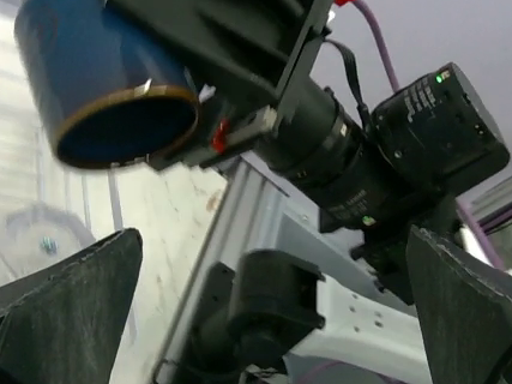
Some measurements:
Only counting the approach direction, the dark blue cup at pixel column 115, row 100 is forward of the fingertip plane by 0.06 metres.
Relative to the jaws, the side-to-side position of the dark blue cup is 0.06 metres left.
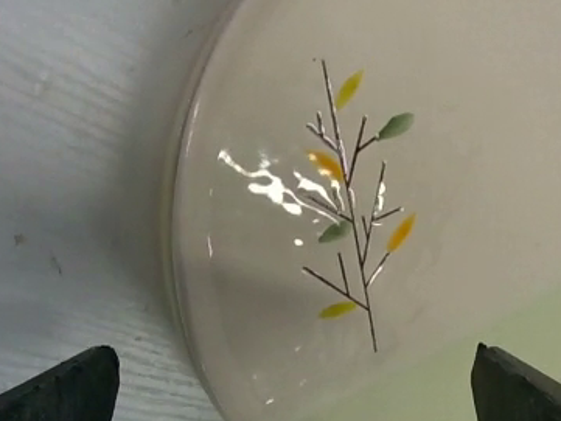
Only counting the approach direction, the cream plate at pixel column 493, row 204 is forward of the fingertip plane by 0.08 metres.
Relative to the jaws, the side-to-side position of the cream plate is 0.07 metres right.
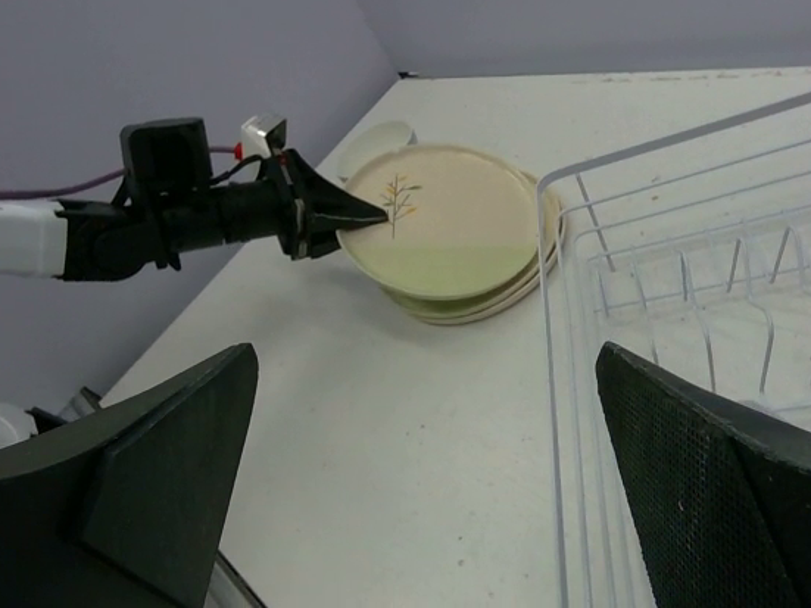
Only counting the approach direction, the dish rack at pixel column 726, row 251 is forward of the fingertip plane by 0.24 metres.
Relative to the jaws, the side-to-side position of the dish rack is 0.25 metres right.
